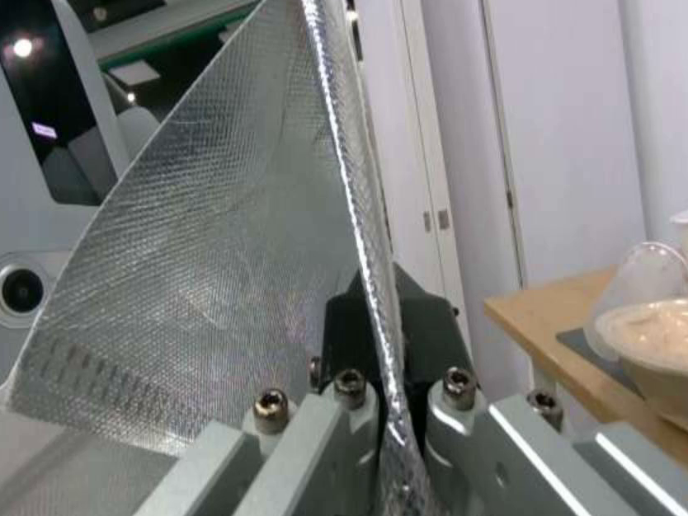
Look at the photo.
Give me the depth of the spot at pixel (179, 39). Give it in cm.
343.2 cm

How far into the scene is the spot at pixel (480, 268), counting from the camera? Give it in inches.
50.3 in

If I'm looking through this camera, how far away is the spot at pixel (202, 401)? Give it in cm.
15.8 cm

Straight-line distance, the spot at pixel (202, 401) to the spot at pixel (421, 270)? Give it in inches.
42.1 in

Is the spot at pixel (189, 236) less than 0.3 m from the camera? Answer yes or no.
yes

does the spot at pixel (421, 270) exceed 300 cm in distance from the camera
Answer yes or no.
no

